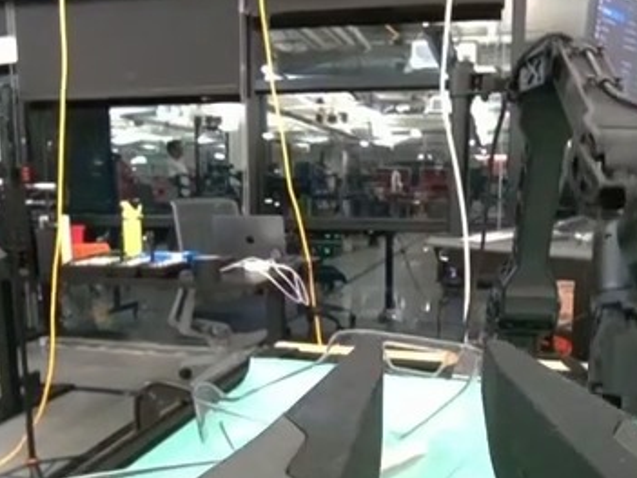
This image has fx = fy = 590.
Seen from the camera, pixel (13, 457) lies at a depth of 2.48 m.
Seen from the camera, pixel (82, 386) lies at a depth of 3.28 m.
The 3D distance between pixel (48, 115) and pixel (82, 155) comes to 0.30 m.
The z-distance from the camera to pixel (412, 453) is 0.57 m.
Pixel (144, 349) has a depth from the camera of 3.84 m.
